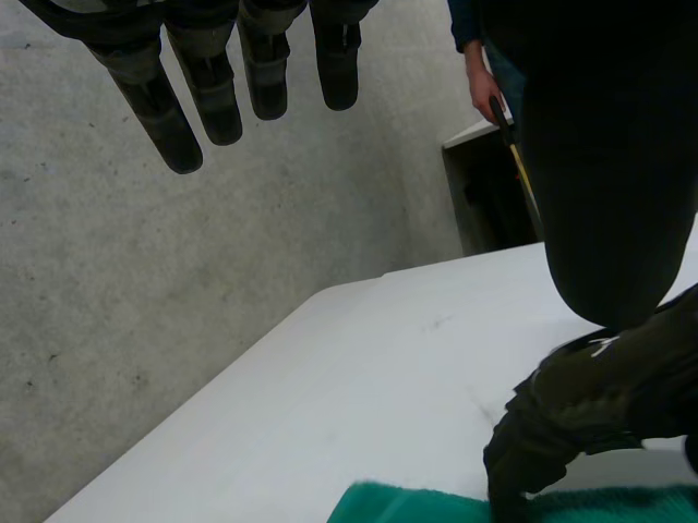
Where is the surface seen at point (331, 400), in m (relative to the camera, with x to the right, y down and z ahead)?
(-0.022, 0.158, 0.500)

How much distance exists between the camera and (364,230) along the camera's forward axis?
117.3 centimetres

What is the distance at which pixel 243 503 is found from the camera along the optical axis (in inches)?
15.39

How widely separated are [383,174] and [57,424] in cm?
101.6

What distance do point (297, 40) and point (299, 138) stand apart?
10.77 inches

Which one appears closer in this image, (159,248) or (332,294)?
(159,248)

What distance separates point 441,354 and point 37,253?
0.535 metres

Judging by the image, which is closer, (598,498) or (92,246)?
(598,498)

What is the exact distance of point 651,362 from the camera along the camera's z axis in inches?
7.29

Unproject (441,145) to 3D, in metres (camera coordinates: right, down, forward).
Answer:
(0.361, -0.476, 1.695)

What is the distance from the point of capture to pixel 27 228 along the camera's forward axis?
0.556 meters

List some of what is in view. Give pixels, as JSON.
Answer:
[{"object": "green towel", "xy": [436, 507]}]

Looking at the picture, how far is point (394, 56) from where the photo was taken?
1498 mm

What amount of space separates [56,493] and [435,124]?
62.83 inches

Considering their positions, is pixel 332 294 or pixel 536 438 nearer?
pixel 536 438

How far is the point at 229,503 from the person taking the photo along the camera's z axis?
399 millimetres

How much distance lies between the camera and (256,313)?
2.733 ft

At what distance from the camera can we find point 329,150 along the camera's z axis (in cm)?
110.7
